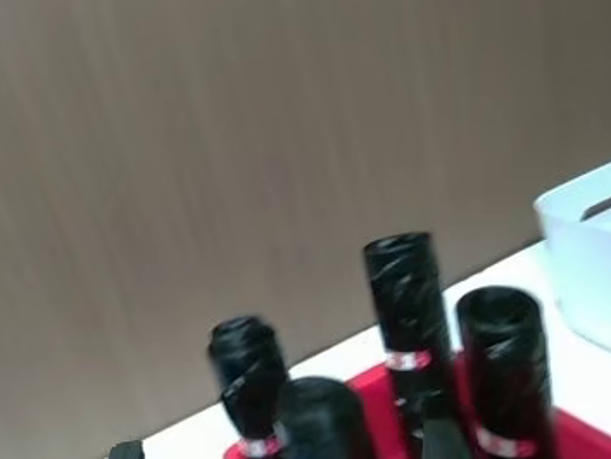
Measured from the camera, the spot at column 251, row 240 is 59 cm away.
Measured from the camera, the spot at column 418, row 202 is 67 cm away.
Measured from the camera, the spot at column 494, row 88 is 68 cm away.
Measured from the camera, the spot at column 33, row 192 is 50 cm away.
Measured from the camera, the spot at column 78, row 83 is 50 cm away.
